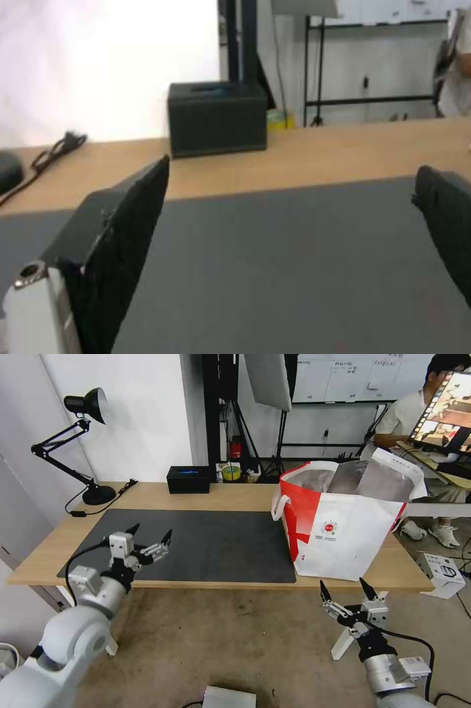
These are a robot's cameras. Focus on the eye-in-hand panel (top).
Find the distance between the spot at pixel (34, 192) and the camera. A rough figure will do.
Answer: About 59 cm
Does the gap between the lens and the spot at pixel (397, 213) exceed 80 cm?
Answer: No
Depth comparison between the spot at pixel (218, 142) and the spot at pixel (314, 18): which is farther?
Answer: The spot at pixel (314, 18)
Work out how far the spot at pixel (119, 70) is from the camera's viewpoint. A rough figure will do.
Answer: About 74 cm
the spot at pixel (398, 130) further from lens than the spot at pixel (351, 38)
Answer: No
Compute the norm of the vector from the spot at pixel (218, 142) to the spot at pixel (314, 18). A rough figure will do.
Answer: About 230 cm
